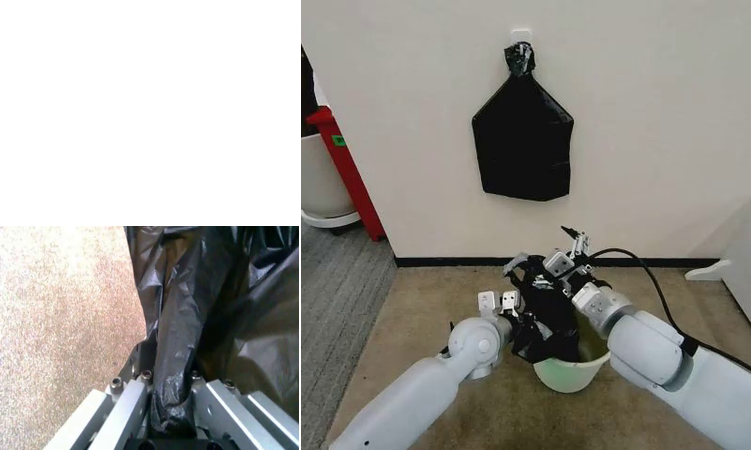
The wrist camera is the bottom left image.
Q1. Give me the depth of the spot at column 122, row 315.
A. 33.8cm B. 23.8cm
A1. A

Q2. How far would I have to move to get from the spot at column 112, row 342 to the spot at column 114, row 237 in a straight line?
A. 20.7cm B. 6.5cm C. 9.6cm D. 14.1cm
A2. A

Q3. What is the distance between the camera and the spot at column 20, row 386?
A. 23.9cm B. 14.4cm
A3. A

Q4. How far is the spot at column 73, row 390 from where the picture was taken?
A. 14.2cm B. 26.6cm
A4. B

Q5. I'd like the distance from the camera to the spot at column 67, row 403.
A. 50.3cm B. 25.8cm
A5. B

